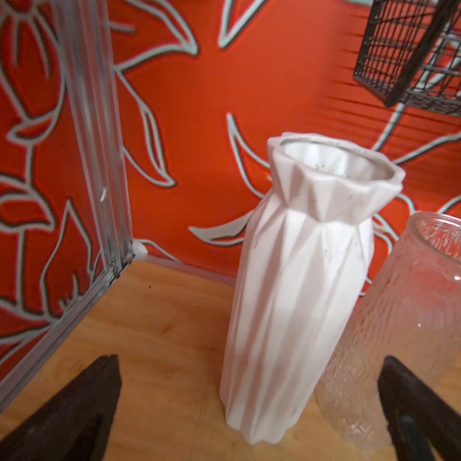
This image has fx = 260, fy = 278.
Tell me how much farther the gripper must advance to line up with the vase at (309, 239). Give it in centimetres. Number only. 5.1
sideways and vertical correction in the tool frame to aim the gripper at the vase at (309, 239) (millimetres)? right 30, then up 22
